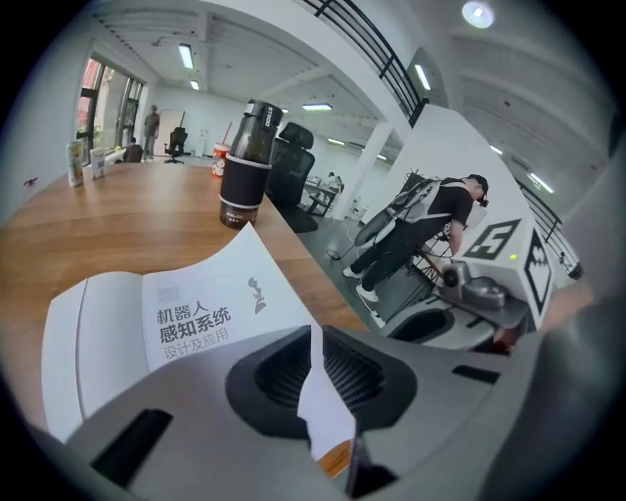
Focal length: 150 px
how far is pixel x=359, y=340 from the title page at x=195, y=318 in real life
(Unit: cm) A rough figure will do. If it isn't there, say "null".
17 cm
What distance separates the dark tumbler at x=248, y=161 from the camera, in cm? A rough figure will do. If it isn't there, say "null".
22 cm
